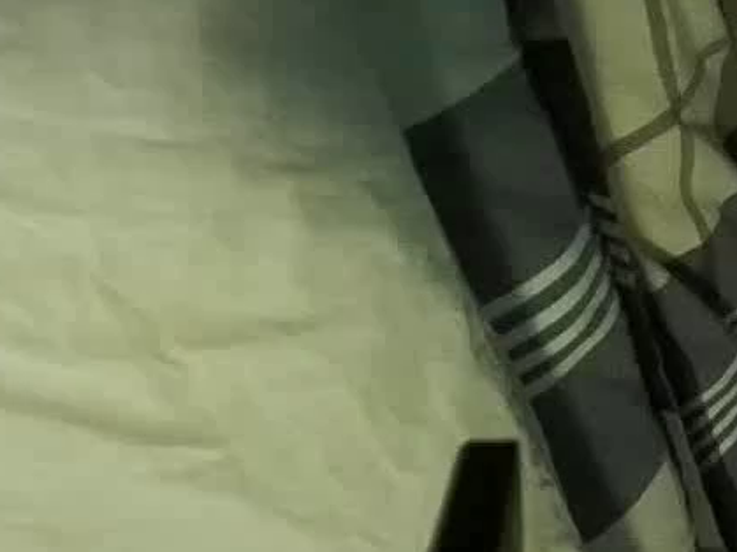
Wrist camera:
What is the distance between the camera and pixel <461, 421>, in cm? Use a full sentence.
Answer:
The z-distance from the camera to pixel <461, 421> is 29.7 centimetres.
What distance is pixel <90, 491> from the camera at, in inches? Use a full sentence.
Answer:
Along the camera's viewing axis, pixel <90, 491> is 11.1 inches out.
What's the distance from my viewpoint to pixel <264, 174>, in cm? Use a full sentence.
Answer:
Seen from the camera, pixel <264, 174> lies at a depth of 27.3 centimetres.
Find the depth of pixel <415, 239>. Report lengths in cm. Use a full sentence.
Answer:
In camera coordinates, pixel <415, 239> has a depth of 28.9 centimetres.
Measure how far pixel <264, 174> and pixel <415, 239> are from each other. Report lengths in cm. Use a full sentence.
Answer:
Taking depth into account, pixel <264, 174> and pixel <415, 239> are 3.7 centimetres apart.
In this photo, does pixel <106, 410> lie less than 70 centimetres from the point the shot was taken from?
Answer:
yes
